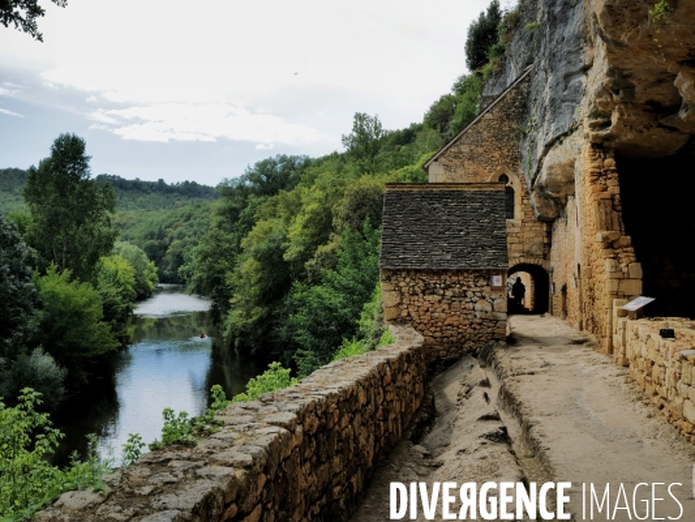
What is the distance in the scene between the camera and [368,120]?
4978 centimetres

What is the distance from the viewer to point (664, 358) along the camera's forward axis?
715 cm

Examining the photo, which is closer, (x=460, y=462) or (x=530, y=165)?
(x=460, y=462)

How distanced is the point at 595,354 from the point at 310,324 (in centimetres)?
1188

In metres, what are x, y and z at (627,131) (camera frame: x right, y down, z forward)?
(4.86, -2.25, 11.26)

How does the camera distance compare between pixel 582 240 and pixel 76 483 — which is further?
pixel 582 240

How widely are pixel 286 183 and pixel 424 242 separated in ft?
158

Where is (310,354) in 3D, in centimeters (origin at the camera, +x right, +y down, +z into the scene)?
(-120, 305, 2106)

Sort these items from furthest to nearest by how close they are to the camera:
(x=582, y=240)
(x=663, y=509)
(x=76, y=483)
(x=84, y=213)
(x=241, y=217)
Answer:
(x=241, y=217) > (x=84, y=213) > (x=582, y=240) > (x=663, y=509) > (x=76, y=483)

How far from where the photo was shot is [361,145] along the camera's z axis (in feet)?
161

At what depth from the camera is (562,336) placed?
14.4m

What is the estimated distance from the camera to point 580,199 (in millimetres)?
13560

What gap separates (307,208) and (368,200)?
6642 mm

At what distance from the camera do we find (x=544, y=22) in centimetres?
1741

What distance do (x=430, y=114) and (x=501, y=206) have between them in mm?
38187

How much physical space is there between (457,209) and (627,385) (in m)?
6.73

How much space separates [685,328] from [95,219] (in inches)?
1262

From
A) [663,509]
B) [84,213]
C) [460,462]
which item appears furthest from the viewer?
[84,213]

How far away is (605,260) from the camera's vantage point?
1124 cm

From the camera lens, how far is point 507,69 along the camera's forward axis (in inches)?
1010

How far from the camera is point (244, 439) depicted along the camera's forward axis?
3.94 meters

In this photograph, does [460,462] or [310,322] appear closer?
[460,462]

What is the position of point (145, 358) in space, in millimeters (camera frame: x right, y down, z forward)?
(-10678, 5131, 33904)
